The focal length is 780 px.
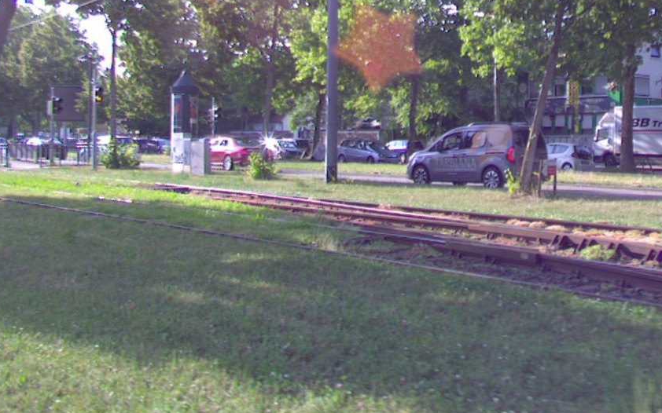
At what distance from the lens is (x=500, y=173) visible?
20.2 m

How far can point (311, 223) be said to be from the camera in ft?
40.1

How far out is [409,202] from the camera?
658 inches

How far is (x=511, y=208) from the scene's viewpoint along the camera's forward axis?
49.1ft

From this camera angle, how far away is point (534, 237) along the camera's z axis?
10.4 metres

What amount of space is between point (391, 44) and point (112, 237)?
1122 inches

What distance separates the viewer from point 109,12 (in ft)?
95.6

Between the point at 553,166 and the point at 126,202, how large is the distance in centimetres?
872

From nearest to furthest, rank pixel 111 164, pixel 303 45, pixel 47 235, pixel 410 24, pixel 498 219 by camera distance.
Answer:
pixel 47 235
pixel 498 219
pixel 111 164
pixel 410 24
pixel 303 45

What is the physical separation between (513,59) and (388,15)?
10.6m

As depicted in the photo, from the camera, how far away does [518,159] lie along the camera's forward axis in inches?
773

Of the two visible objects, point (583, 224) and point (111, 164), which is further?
point (111, 164)

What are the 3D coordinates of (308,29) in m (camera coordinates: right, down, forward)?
(-1.12, -9.03, 41.25)

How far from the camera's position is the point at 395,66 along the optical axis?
1654 inches

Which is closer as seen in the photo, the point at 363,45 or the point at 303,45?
the point at 363,45

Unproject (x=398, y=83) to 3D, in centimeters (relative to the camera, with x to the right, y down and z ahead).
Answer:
(414, -730, 4774)

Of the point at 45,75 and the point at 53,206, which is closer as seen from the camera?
the point at 53,206

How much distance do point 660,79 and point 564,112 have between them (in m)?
7.50

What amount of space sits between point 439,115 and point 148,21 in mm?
26993

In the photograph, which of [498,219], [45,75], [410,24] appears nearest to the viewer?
[498,219]

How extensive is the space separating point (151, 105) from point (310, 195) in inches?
1463

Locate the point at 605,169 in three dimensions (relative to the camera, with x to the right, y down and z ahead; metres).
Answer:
(11.23, -1.34, 30.94)

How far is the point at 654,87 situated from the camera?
53.8 meters
